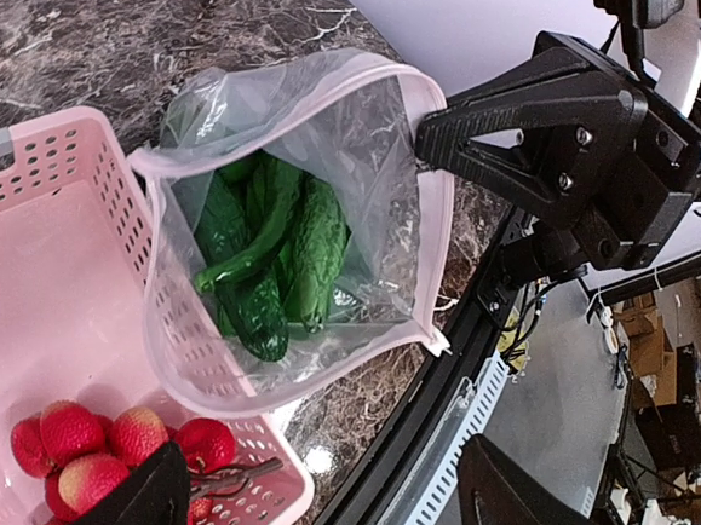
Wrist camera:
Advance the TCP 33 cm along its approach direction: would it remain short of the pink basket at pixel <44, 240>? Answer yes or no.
No
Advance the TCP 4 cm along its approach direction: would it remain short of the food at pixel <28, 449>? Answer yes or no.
Yes
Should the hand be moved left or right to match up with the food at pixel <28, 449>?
That's left.
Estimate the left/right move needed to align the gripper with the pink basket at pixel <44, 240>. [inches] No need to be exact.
Roughly 8 in to the left for the pink basket at pixel <44, 240>.
